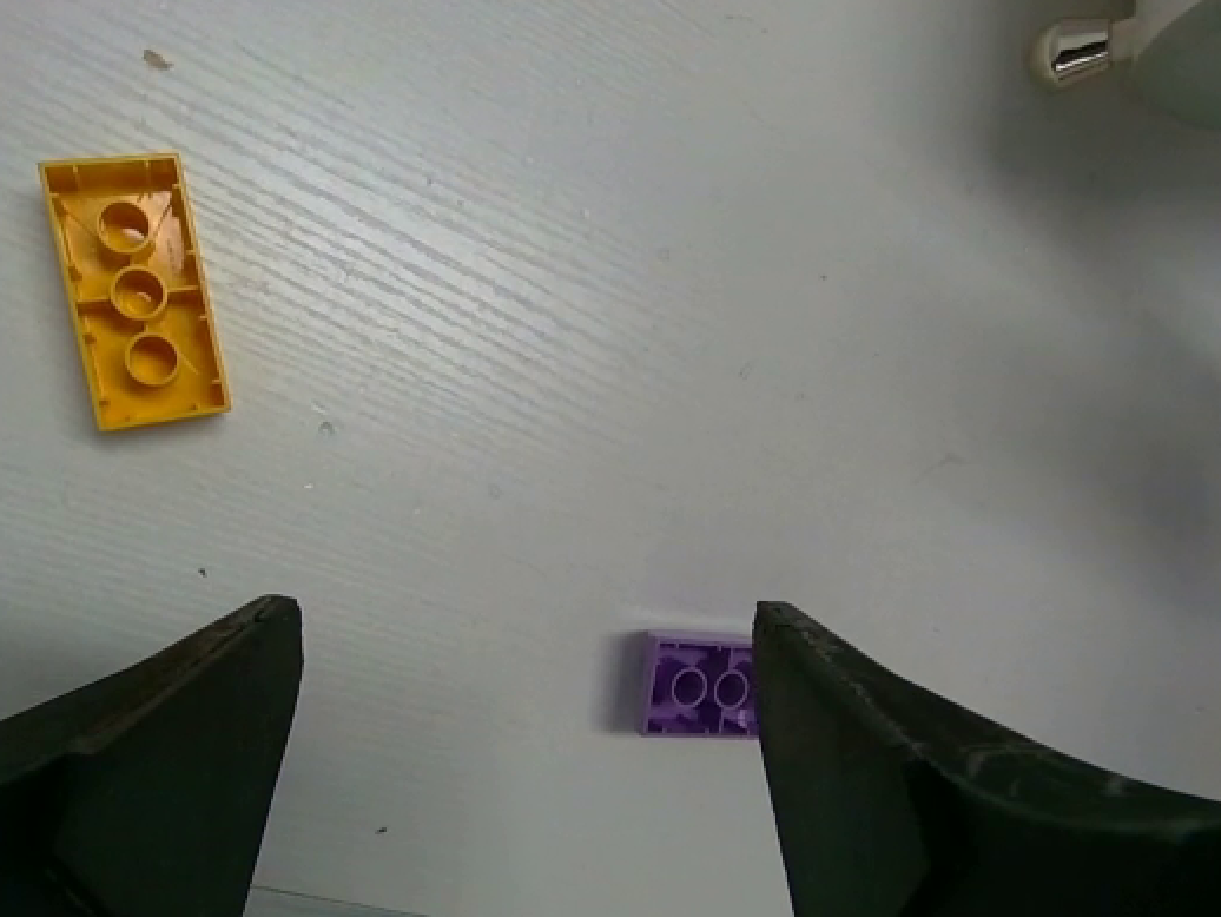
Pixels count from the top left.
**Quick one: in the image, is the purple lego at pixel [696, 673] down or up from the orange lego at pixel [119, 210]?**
down

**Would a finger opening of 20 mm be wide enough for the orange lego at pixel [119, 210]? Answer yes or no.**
no

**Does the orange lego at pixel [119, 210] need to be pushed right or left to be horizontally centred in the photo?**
right

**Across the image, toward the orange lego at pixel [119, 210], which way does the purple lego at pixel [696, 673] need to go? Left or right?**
left

